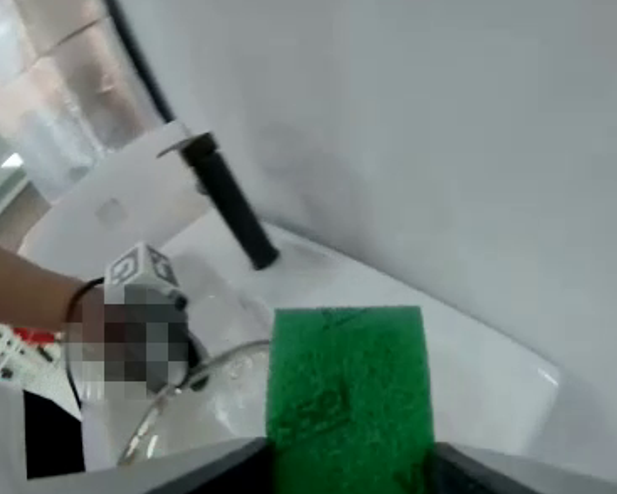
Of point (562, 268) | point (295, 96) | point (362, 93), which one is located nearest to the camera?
point (562, 268)

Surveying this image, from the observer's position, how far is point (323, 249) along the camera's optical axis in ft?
1.041

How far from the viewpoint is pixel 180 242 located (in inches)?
22.54

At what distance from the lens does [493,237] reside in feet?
0.421

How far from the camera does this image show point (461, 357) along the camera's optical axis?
0.151 meters

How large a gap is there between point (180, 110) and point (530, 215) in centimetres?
69.1

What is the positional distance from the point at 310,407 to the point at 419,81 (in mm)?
172

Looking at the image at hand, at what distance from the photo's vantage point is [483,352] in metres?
0.145

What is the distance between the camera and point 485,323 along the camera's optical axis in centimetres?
15.9

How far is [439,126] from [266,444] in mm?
181

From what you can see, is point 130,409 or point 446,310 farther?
point 130,409

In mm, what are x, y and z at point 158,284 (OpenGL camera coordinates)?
(-173, -36, -278)

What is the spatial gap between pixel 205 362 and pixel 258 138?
0.269 metres

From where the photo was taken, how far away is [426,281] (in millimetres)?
200

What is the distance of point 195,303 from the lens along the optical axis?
1.387 feet

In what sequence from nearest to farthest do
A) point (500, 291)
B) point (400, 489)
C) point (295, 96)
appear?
point (400, 489) < point (500, 291) < point (295, 96)

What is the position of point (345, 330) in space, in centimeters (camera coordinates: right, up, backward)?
(1.5, -3.5, -10.4)

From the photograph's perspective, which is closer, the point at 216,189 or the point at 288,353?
the point at 288,353

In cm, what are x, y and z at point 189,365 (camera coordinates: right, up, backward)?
(-12.6, -11.4, -23.3)

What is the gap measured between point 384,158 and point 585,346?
0.597ft

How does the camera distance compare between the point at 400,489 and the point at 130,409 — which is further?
the point at 130,409

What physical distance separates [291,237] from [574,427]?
391 millimetres

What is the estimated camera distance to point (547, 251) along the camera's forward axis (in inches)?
3.91
